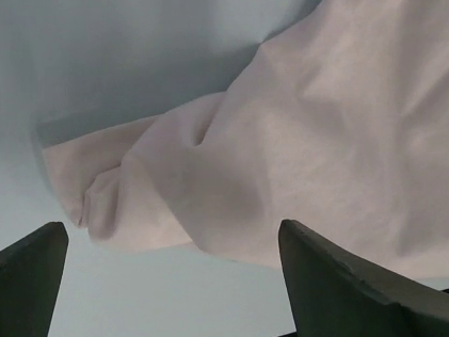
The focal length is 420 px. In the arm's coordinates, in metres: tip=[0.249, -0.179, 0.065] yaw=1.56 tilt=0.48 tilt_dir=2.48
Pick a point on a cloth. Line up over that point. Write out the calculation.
Cloth: pixel (362, 129)
Spot straight below the gripper: (151, 190)
Error right in the image ≈ 0.112 m
Error up in the image ≈ 0.009 m
Image right, in the arm's axes = (cos(yaw), sin(yaw)) = (cos(1.56), sin(1.56)) = (0.011, 1.000)
Image up, in the arm's axes = (-sin(yaw), cos(yaw)) = (-1.000, 0.011)
Move = error right × image right + error up × image up = 0.112 × (0.011, 1.000) + 0.009 × (-1.000, 0.011) = (-0.008, 0.112) m
Goal = tip + move = (0.249, -0.179) + (-0.008, 0.112) = (0.241, -0.067) m
Length of the move = √((-0.008)² + 0.112²) = 0.112 m
Lined up before the move (within 0.02 m)? 0.112 ≥ 0.02, so no
